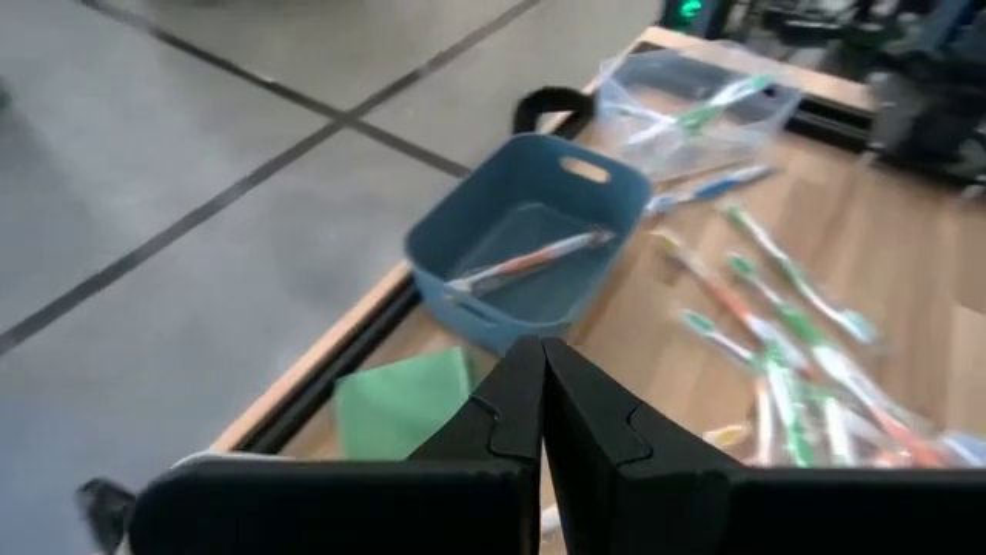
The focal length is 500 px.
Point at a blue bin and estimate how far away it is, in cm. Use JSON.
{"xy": [549, 191], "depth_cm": 50.0}
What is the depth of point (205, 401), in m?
1.267
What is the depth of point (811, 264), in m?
0.481
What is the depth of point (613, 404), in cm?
7.3
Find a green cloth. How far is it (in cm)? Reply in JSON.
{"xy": [398, 400], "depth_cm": 36.1}
